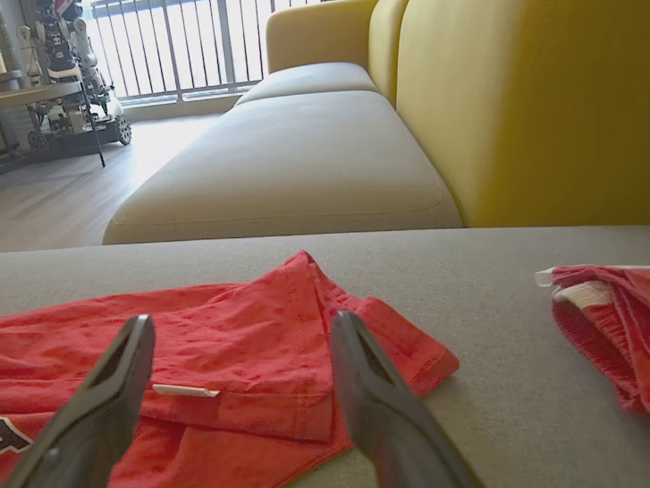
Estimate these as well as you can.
Q1. Determine whether point 267,484 is positioned farther from the camera than point 603,213. Return a boolean.
A1. False

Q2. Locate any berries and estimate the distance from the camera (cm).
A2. No berries visible

Q3. Point to any garment.
A3. 21,360

